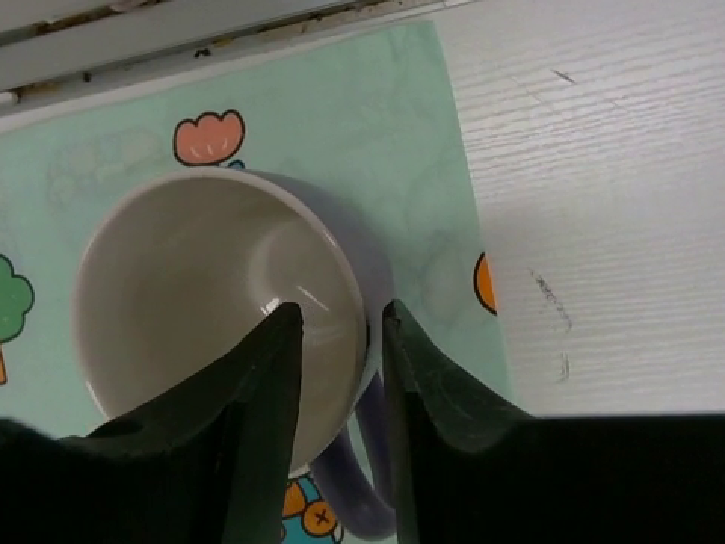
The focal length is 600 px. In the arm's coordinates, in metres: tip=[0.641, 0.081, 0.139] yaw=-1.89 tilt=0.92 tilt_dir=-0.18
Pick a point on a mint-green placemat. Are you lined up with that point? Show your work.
Mint-green placemat: pixel (354, 117)
Going straight down, the gripper lands at: (393, 288)
Offset right in the picture ≈ -0.015 m
Offset up in the picture ≈ 0.070 m
Picture right, in the arm's axes = (cos(yaw), sin(yaw)) = (cos(-1.89), sin(-1.89)) = (-0.314, -0.949)
Picture up, in the arm's axes = (-sin(yaw), cos(yaw)) = (0.949, -0.314)
Move = offset right × picture right + offset up × picture up = -0.015 × (-0.314, -0.949) + 0.070 × (0.949, -0.314) = (0.071, -0.008) m
Goal = tip + move = (0.641, 0.081) + (0.071, -0.008) = (0.712, 0.073) m
Length of the move = √(0.071² + (-0.008)²) = 0.071 m
Lined up (within 0.02 m)? 0.071 ≥ 0.02, so no
